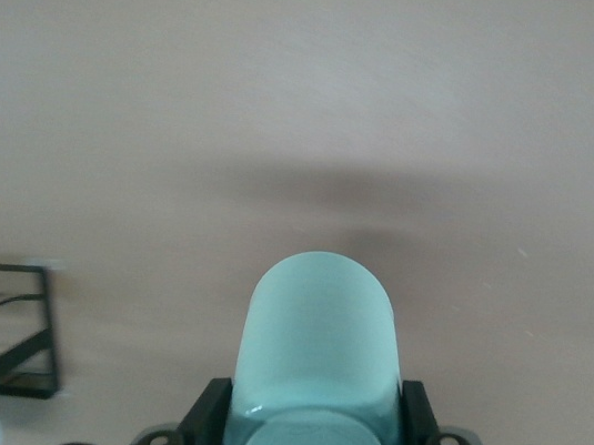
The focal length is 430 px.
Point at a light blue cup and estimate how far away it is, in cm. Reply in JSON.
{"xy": [314, 428], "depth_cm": 12.2}
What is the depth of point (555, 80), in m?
0.343
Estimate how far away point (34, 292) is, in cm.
39.0
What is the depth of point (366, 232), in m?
0.377
